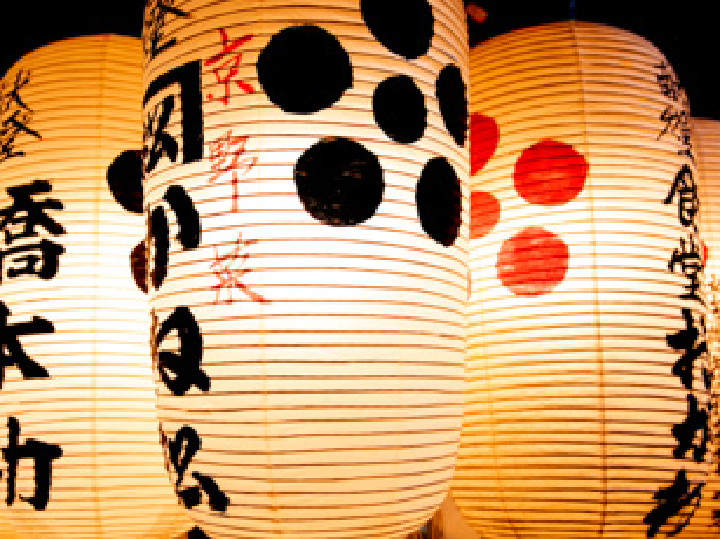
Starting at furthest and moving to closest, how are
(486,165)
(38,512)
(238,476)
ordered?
(486,165) > (38,512) > (238,476)

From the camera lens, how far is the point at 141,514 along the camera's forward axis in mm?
1482

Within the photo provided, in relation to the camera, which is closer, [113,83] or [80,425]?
[80,425]

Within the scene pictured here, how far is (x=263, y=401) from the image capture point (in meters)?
1.09

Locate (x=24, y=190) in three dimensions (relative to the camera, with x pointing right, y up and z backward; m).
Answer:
(-0.79, 0.19, -1.57)

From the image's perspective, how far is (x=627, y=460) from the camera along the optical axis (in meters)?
1.46

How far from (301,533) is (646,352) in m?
0.84

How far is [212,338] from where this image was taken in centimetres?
114

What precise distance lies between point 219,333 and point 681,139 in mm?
1267

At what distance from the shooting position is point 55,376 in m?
1.44

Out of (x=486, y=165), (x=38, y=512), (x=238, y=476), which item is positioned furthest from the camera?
(x=486, y=165)

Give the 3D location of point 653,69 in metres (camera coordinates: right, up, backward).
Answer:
(0.72, 0.49, -1.81)

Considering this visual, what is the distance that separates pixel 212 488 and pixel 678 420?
3.33 ft

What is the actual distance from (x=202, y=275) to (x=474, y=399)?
28.0 inches

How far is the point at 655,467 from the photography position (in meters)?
1.49

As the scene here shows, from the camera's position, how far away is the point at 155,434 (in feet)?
4.89

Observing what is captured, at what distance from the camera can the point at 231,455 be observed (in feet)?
3.73

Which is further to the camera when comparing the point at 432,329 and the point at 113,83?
the point at 113,83

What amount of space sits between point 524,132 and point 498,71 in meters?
0.20

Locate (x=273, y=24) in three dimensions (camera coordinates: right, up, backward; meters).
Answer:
(-0.16, 0.44, -1.27)

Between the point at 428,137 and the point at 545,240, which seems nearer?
the point at 428,137

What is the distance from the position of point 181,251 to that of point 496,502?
0.89 m

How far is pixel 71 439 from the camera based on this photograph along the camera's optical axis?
4.65 feet
